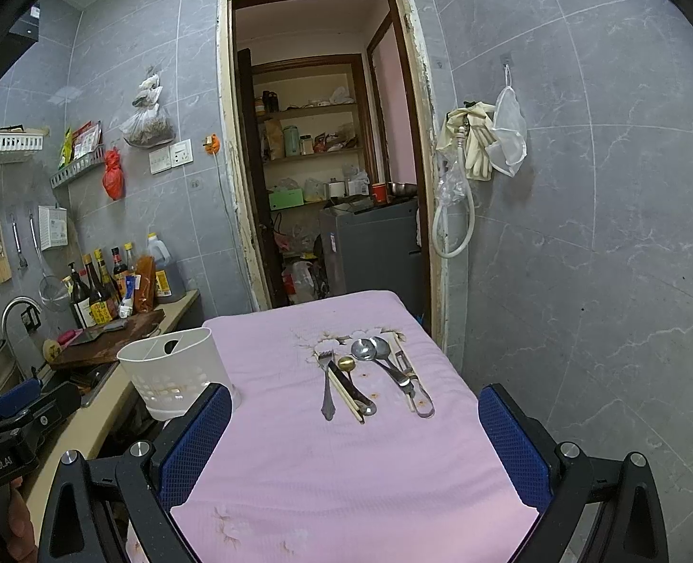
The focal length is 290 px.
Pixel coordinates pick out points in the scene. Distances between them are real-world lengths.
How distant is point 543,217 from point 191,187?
1.102m

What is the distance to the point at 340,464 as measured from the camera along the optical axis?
291 mm

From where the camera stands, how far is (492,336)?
0.998m

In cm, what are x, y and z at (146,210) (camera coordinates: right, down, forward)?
(-72.6, -27.2, 86.8)

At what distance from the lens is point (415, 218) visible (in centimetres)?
146.3

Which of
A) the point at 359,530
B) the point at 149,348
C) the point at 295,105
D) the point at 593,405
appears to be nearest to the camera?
the point at 359,530

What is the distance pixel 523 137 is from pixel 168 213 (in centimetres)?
114.2

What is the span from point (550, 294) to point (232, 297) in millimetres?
1048

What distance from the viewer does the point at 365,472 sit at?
0.906 ft

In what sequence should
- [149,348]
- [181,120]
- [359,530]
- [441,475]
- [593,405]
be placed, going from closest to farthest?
[359,530] → [441,475] → [149,348] → [593,405] → [181,120]

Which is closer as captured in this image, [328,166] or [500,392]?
[500,392]

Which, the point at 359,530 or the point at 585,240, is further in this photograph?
the point at 585,240

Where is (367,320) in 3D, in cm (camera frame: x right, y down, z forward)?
(4.6, 8.4, 62.5)

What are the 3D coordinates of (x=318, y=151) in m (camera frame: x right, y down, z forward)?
(-0.219, -1.005, 2.116)

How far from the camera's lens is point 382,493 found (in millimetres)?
245

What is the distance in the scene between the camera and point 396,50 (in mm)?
1308

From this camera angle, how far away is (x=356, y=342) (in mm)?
520

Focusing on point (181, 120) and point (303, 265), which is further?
point (303, 265)

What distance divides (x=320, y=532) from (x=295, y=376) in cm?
28.7

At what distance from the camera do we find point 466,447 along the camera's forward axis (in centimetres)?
28.4

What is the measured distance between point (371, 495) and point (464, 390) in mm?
213

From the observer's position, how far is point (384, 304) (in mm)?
676

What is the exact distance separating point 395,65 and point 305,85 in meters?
0.891
